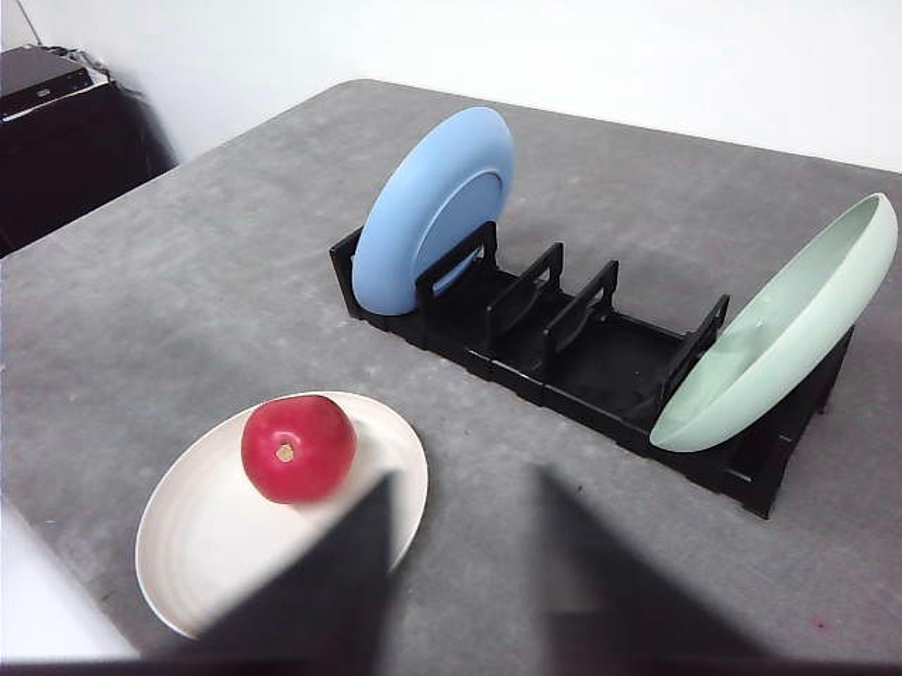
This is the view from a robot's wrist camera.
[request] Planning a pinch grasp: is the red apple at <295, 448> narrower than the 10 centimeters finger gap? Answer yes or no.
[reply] yes
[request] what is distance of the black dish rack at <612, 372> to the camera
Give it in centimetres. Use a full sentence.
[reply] The black dish rack at <612, 372> has a depth from the camera of 51.9 centimeters.
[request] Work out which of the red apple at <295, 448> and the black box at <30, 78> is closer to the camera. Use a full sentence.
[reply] Depth-wise, of the red apple at <295, 448> and the black box at <30, 78>, the nearer is the red apple.
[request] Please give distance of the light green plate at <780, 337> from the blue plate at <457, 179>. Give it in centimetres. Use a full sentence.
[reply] The 3D distance between the light green plate at <780, 337> and the blue plate at <457, 179> comes to 26.4 centimeters.
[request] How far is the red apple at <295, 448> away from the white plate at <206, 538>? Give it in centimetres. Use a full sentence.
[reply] The red apple at <295, 448> and the white plate at <206, 538> are 10.6 centimeters apart.
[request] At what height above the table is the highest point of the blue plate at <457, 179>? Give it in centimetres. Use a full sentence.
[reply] The top of the blue plate at <457, 179> is 18.5 centimeters above the table.
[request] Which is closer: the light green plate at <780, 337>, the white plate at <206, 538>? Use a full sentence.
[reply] Weighing the light green plate at <780, 337> against the white plate at <206, 538> for camera distance, the nearer is the light green plate.
